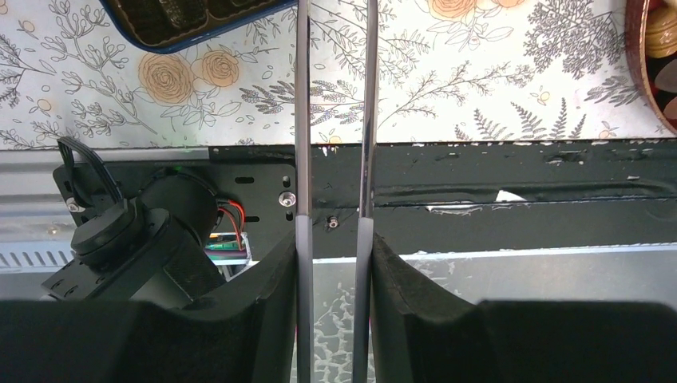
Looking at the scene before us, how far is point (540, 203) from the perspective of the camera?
12.89 inches

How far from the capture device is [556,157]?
1.001ft

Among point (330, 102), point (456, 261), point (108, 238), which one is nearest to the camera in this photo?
point (108, 238)

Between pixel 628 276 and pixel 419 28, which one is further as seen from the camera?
pixel 628 276

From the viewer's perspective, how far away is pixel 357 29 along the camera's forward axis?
0.796ft

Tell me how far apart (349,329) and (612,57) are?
363mm

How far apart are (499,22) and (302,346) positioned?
0.25 meters

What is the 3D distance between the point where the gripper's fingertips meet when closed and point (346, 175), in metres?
0.16

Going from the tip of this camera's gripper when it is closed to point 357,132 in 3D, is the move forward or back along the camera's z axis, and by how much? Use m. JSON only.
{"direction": "forward", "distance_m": 0.133}

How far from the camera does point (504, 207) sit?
32.7 cm

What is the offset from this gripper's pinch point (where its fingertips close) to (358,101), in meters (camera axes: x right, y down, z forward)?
(0.017, -0.092, 0.120)

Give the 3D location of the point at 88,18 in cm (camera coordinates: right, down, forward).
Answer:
(-17.0, -12.0, 22.9)

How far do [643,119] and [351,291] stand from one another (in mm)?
312

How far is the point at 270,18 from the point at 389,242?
220 millimetres

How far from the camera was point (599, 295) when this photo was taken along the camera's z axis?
0.40 meters

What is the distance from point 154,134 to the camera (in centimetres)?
27.3

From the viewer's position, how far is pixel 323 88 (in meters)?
0.26

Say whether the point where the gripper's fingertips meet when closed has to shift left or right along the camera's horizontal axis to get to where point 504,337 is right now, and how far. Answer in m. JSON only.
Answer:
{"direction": "right", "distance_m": 0.019}

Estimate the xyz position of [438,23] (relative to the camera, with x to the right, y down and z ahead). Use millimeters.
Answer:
(70, -123, 243)

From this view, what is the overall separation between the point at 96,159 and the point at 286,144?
0.15m

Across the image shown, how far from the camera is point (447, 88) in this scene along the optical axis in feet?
0.88

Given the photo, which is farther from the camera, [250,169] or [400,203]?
[400,203]

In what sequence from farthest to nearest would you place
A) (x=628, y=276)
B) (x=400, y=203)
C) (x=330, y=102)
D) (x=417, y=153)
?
1. (x=628, y=276)
2. (x=400, y=203)
3. (x=417, y=153)
4. (x=330, y=102)

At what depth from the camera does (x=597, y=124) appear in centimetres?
29.1

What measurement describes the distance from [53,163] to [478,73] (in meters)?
0.35

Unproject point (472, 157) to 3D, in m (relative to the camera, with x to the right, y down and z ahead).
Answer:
(0.115, -0.033, 0.300)

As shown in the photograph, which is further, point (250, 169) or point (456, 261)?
point (456, 261)
